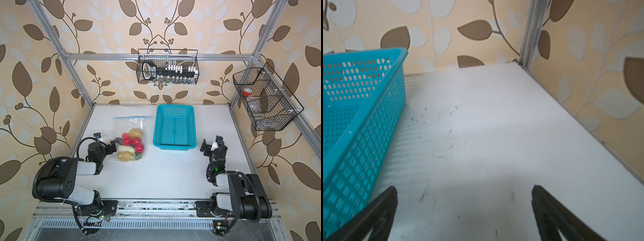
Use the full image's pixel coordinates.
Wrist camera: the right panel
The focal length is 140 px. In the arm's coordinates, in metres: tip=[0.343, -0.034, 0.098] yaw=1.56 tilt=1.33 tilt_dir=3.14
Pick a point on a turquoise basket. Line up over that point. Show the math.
Turquoise basket: at (329, 125)
Going straight down, the gripper lands at: (466, 229)
Error right in the picture ≈ -0.285 m
Error up in the picture ≈ 0.171 m
Picture right, in the arm's axes = (cos(yaw), sin(yaw)) = (cos(1.56), sin(1.56)) = (0.011, 1.000)
Picture up, in the arm's axes = (-sin(yaw), cos(yaw)) = (-1.000, 0.011)
Move = error right × picture right + error up × picture up = -0.285 × (0.011, 1.000) + 0.171 × (-1.000, 0.011) = (-0.174, -0.283) m
Target = tip + move = (0.343, -0.034) + (-0.174, -0.283) = (0.169, -0.317) m
Length of the move = √((-0.174)² + (-0.283)²) = 0.332 m
Lined up before the move (within 0.02 m)? 0.332 ≥ 0.02, so no
